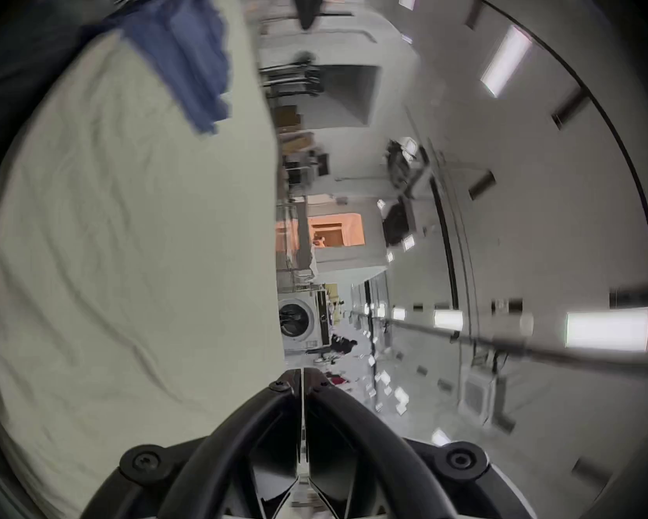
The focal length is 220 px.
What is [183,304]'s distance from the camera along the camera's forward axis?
0.329 meters

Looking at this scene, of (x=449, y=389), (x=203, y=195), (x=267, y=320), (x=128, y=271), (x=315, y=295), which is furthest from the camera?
(x=449, y=389)

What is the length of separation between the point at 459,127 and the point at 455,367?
7872mm

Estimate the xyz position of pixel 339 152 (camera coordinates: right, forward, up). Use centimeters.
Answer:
(50.4, 614.2, 318.8)

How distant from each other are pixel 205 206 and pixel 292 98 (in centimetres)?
668.0

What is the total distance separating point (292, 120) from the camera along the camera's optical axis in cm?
494.2

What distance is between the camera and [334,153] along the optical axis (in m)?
6.173

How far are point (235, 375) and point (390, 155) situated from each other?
7434mm

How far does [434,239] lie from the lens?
795.0 cm

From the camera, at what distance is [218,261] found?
19.41 inches

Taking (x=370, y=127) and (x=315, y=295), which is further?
(x=370, y=127)

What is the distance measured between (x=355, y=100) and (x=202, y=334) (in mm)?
6952

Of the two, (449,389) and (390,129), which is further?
(449,389)

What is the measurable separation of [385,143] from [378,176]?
1.349 metres

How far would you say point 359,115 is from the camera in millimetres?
5257

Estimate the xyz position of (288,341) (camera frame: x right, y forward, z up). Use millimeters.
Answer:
(-361, 2172, -851)

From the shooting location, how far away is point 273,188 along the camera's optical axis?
1235 millimetres

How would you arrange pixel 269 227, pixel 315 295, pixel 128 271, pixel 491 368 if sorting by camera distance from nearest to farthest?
pixel 128 271
pixel 269 227
pixel 315 295
pixel 491 368

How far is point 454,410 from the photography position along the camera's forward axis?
574.2 centimetres

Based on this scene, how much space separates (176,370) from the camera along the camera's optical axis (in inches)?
10.72

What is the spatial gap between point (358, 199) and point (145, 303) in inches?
301.86

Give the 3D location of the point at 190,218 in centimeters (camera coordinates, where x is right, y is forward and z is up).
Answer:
(-25.8, 37.8, 8.4)
